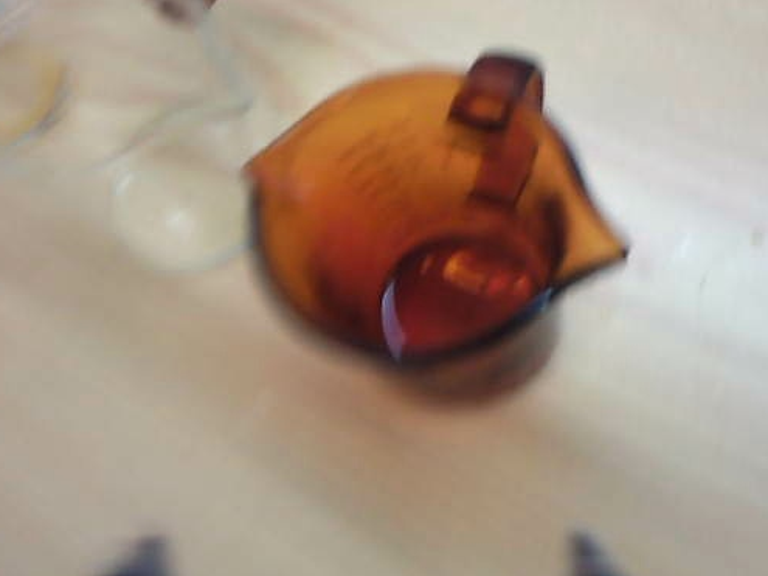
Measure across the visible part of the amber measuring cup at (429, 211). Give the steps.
True size ~ 5.5 cm
Endpoints: (274, 287), (566, 146)
Size in pixels = sqrt((566 - 274)**2 + (287 - 146)**2) = 324 px
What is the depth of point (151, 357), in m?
0.186
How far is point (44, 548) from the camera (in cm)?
17.3
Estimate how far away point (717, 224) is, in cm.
17.4
